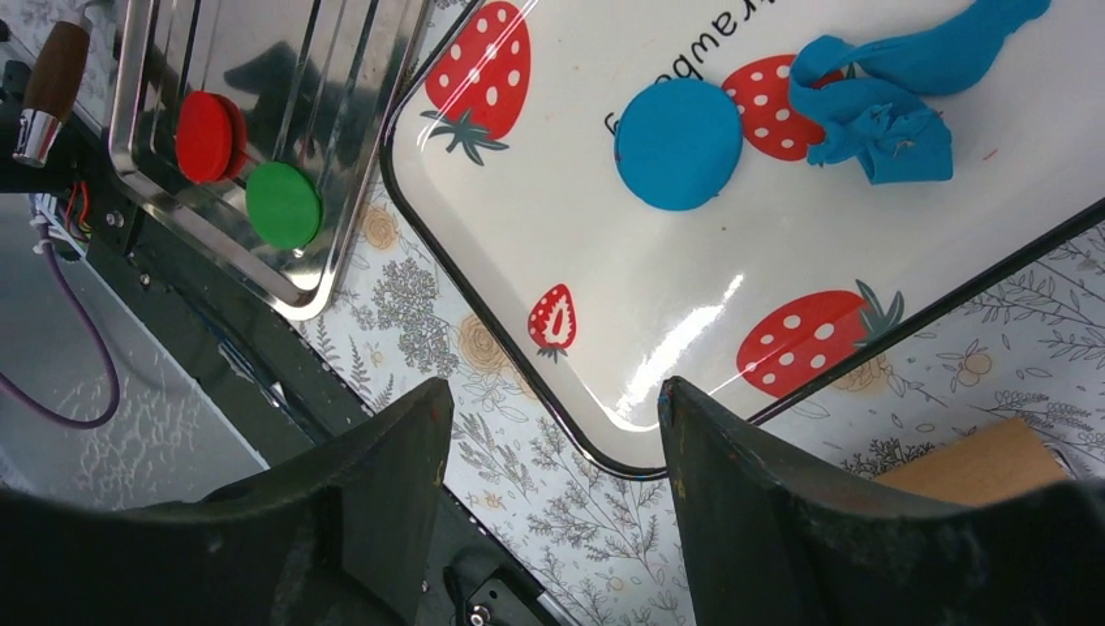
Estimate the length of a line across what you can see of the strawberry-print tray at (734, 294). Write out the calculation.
Actual span ≈ 31.0 cm
Edge pixels: (425, 238), (1056, 238)
Apparent span = 1056 - 425 = 631 px
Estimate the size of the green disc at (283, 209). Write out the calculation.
Actual span ≈ 5.9 cm
Edge pixels: (283, 163), (283, 248)
Apparent span = 248 - 163 = 85 px
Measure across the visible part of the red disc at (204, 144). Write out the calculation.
Actual span ≈ 6.4 cm
Edge pixels: (204, 91), (204, 181)
Apparent span = 181 - 91 = 90 px
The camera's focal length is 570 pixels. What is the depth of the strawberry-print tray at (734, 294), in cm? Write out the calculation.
Depth = focal length · actual span / apparent span = 570 · 31.0 / 631 = 28.0 cm
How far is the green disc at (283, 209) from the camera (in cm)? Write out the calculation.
Depth = focal length · actual span / apparent span = 570 · 5.9 / 85 = 39.6 cm
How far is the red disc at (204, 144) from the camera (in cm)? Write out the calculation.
Depth = focal length · actual span / apparent span = 570 · 6.4 / 90 = 40.5 cm
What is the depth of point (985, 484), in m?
0.235
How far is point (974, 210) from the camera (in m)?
0.240
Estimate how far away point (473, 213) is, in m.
0.340
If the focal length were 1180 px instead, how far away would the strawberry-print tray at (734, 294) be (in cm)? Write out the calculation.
Depth = focal length · actual span / apparent span = 1180 · 31.0 / 631 = 58.0 cm
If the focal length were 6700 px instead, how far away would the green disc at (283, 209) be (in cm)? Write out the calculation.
Depth = focal length · actual span / apparent span = 6700 · 5.9 / 85 = 465.1 cm
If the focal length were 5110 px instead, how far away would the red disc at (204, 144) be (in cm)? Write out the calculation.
Depth = focal length · actual span / apparent span = 5110 · 6.4 / 90 = 363.4 cm
